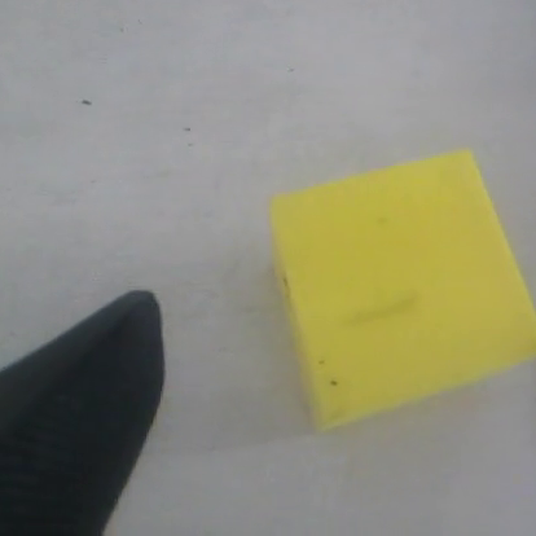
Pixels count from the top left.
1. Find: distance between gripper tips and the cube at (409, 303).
Roughly 0.044 meters
